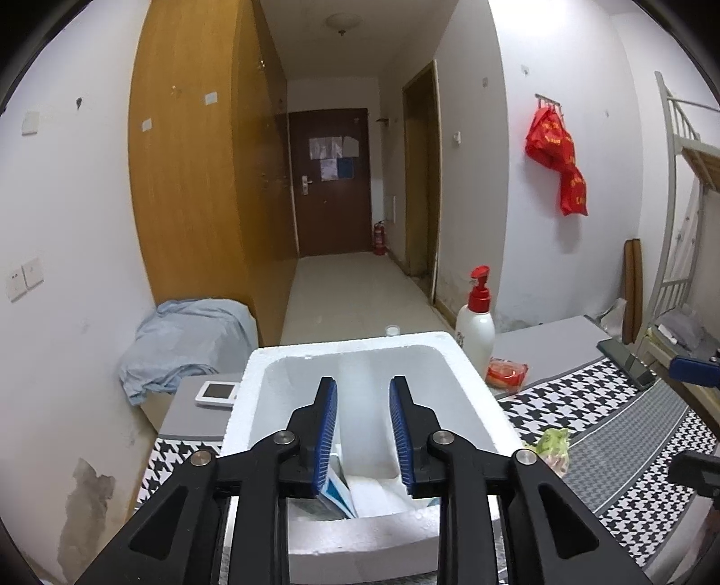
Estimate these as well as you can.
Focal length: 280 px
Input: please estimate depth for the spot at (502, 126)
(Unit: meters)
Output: 1.006 meters
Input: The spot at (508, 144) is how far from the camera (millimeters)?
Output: 1015 millimeters
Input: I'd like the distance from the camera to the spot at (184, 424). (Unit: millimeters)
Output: 336 millimeters
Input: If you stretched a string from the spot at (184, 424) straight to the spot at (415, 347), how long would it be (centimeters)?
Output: 36.3 centimeters
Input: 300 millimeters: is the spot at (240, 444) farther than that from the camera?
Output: no
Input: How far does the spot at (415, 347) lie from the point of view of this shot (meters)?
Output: 0.232 meters
